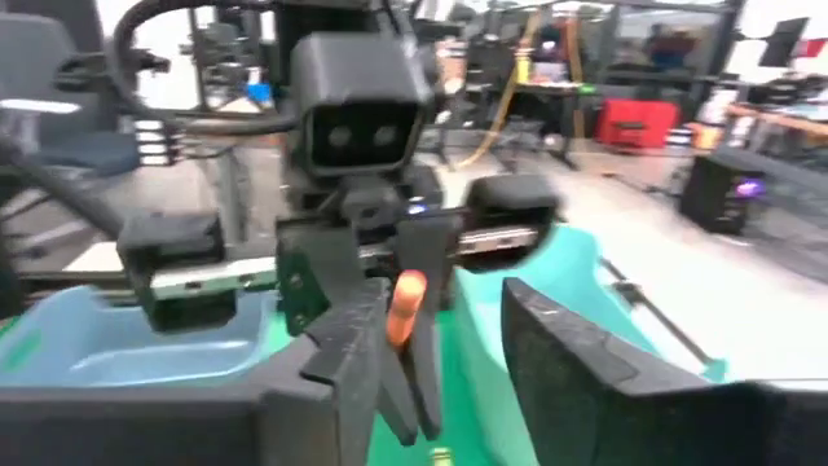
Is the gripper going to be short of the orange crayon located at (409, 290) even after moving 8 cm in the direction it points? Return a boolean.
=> false
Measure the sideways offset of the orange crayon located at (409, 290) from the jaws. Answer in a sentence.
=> The side-to-side move that centers the gripper on the orange crayon located at (409, 290) is 1.1 cm left.
